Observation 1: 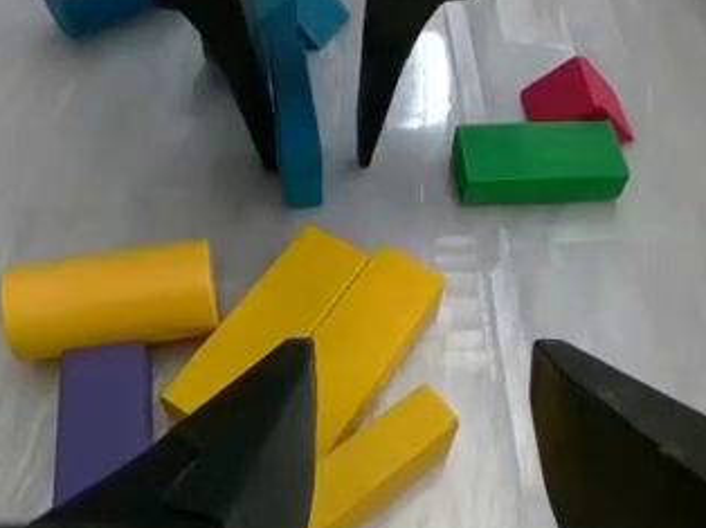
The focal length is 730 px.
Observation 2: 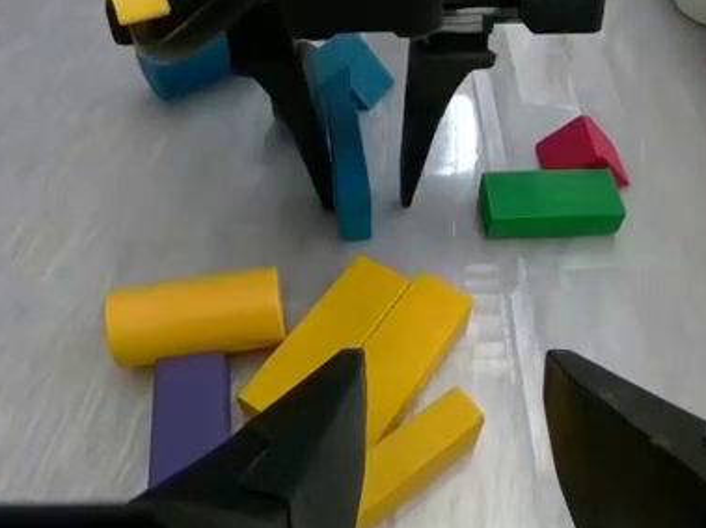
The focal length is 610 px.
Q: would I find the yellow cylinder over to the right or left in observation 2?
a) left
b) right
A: a)
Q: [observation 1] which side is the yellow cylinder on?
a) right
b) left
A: b)
